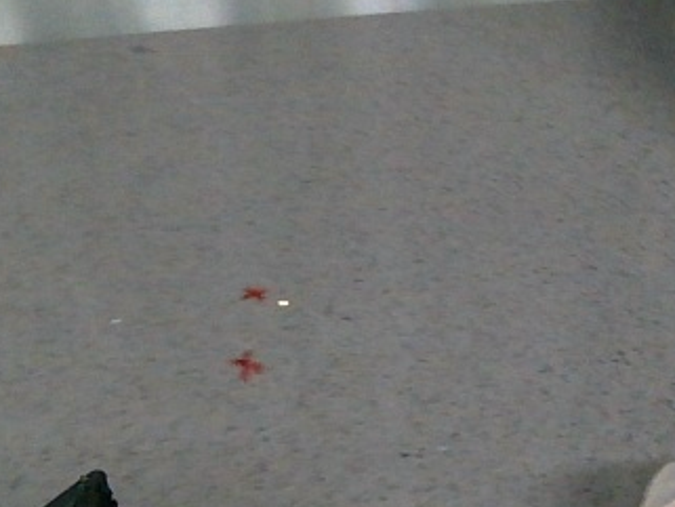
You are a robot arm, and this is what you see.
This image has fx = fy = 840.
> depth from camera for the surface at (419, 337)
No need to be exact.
15 inches
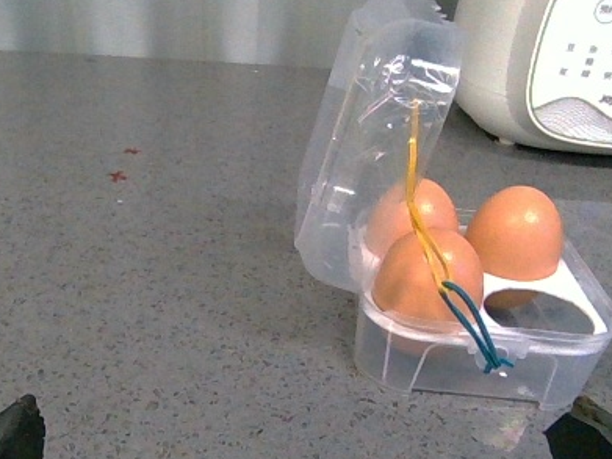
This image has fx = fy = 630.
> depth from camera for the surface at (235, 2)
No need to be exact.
28 inches
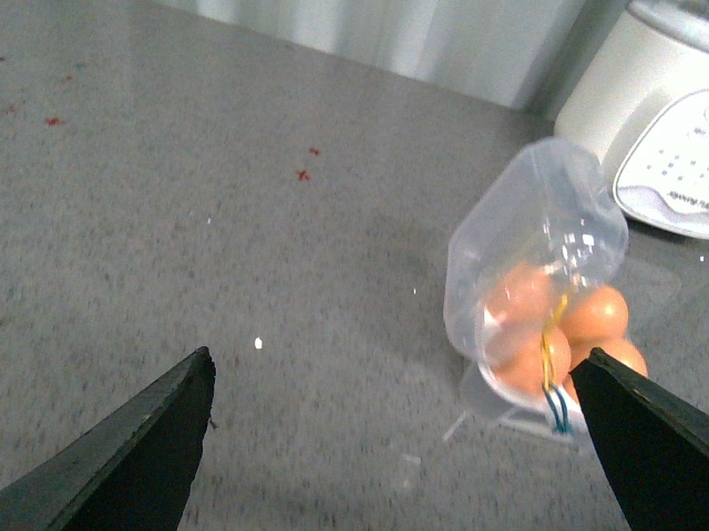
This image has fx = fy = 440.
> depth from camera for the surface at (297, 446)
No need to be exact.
8 inches
